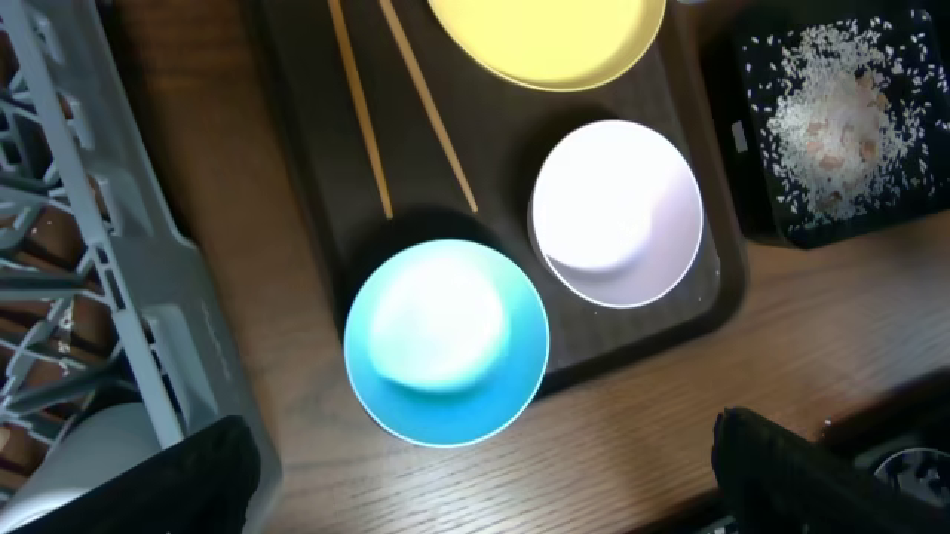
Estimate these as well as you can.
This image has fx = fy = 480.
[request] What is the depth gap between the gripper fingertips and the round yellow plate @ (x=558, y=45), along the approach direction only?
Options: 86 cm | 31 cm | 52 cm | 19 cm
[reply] 31 cm
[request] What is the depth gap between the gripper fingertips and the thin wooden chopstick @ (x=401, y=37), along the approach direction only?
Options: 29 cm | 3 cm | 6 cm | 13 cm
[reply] 29 cm
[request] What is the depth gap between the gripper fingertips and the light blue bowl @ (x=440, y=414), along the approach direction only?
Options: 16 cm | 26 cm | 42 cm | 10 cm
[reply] 16 cm
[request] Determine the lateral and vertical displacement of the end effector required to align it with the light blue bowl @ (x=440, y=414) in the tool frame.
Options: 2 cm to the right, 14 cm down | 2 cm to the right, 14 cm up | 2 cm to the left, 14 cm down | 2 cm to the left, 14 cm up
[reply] 2 cm to the left, 14 cm down
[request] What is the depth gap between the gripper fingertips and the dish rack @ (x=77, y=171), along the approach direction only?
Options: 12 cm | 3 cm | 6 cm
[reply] 12 cm
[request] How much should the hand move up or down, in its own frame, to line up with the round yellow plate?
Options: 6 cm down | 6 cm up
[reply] 6 cm up
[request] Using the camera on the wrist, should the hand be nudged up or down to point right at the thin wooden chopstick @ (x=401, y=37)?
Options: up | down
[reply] up
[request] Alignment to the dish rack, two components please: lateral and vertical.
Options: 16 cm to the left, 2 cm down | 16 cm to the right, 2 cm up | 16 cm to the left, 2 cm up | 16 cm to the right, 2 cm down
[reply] 16 cm to the left, 2 cm up
